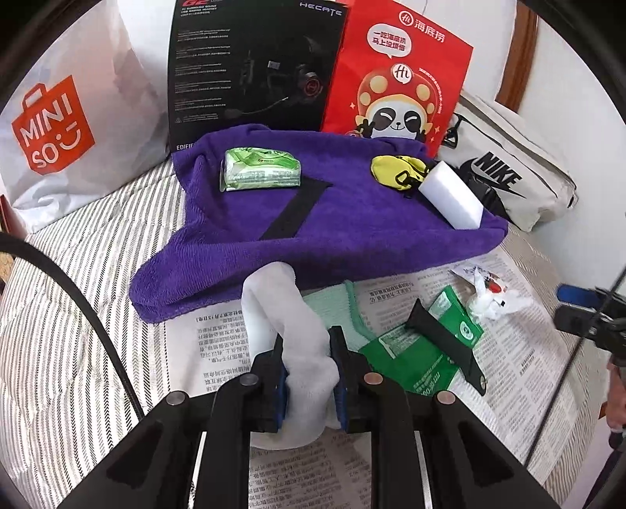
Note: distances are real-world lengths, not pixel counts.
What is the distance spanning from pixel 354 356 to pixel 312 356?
0.67 inches

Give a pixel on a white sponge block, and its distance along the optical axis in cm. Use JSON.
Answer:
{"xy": [450, 196], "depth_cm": 22.5}

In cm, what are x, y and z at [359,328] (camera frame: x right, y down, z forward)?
(3.0, 3.4, 14.0)

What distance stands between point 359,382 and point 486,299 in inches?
5.66

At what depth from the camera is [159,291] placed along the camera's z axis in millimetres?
116

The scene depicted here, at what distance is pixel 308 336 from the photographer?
9.2 centimetres

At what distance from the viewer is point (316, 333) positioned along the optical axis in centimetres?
9.4

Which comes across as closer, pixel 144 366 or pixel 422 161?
pixel 144 366

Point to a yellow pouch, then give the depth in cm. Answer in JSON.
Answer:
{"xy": [395, 172], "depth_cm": 26.1}

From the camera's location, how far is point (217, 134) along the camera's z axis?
0.24m

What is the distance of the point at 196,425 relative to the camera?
0.06 meters

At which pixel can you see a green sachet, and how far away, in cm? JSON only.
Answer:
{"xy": [423, 352], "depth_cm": 12.2}

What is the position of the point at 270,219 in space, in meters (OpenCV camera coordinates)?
(-0.032, -0.044, 0.199)

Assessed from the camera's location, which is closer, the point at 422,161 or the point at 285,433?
the point at 285,433

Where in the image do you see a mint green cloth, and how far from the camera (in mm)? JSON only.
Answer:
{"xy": [333, 302], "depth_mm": 151}

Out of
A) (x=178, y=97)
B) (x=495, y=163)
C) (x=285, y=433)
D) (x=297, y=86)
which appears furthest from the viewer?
(x=495, y=163)

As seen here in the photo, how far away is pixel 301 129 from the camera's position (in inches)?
11.46

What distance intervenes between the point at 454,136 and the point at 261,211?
38.4 centimetres

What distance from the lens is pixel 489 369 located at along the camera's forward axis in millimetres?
139

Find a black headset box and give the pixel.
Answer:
(250, 67)

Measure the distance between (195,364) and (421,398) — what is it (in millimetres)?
115

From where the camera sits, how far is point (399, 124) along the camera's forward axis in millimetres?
305

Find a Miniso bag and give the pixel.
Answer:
[67,118]
